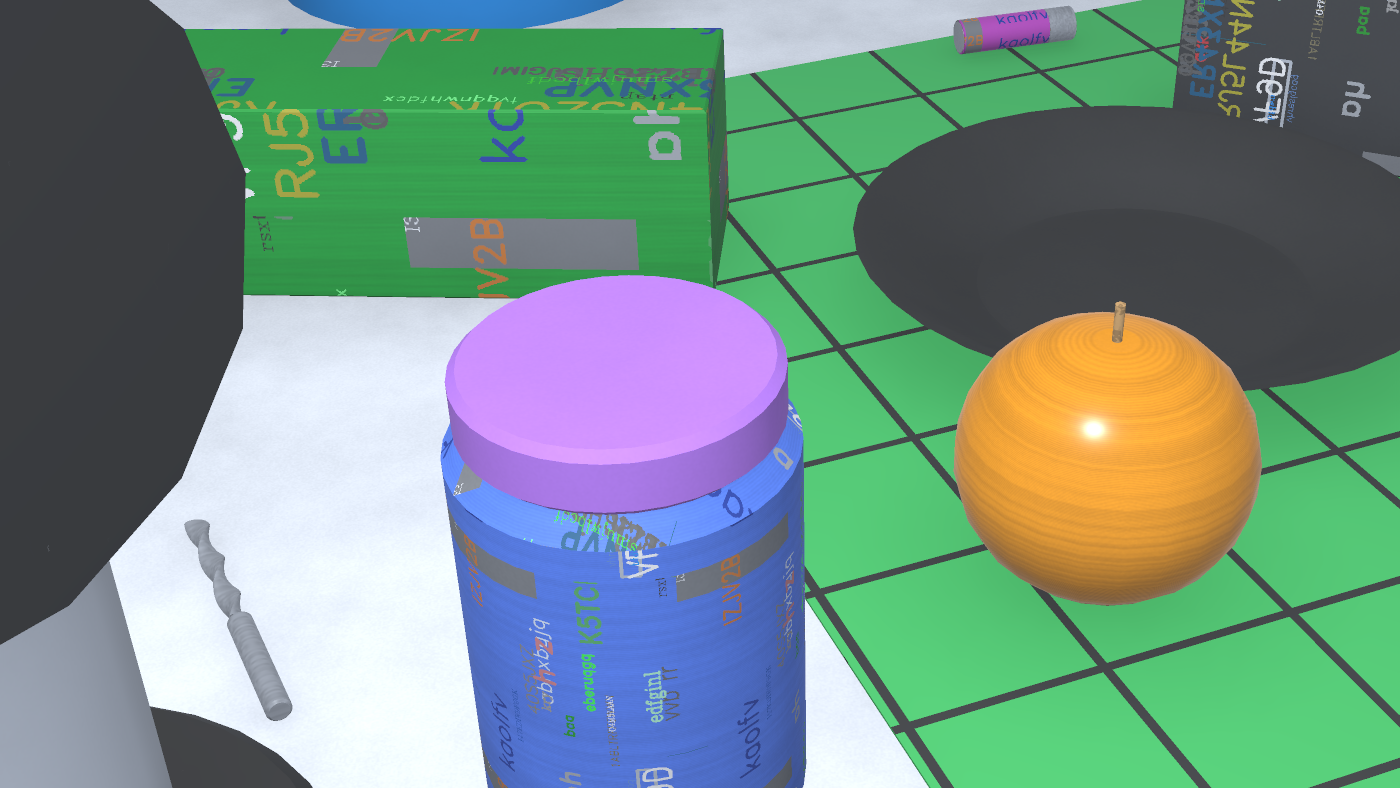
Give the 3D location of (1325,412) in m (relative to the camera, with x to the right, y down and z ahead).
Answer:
(0.185, 0.005, 0.538)

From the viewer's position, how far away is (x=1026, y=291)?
0.595 metres

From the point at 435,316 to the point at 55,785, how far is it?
1.058ft

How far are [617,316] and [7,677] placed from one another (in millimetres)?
141

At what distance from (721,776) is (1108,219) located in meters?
0.321

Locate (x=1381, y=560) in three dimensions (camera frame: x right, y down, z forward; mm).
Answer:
(180, 44, 481)

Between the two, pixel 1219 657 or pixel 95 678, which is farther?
pixel 1219 657

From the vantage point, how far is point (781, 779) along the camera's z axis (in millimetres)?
396

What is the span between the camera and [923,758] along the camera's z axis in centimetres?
42.7

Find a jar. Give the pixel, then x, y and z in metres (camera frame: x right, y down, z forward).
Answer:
(630, 538), at (-0.013, 0.027, 0.341)

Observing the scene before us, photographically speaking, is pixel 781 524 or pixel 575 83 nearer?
pixel 781 524

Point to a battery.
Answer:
(1014, 29)

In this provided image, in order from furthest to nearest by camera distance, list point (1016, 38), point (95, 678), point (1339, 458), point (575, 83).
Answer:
point (1016, 38), point (575, 83), point (1339, 458), point (95, 678)

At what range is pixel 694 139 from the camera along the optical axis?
0.572 meters

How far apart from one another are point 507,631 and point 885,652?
0.129 meters

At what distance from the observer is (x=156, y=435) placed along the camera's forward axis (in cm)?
26.4

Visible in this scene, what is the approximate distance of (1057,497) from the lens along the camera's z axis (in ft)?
1.418

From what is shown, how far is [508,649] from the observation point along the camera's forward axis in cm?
36.5

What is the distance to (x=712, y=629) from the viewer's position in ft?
1.171
